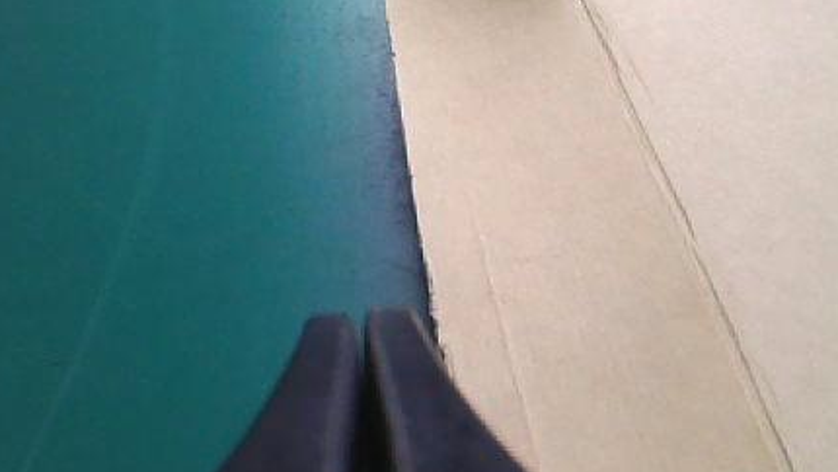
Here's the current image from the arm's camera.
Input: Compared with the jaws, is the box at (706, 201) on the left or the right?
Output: right
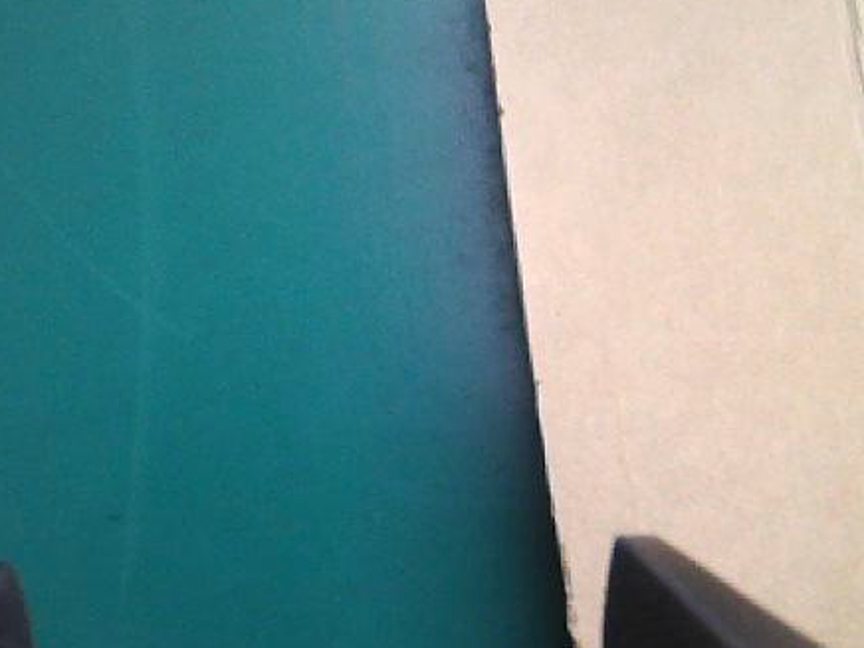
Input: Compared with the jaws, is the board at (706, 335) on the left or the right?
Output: right
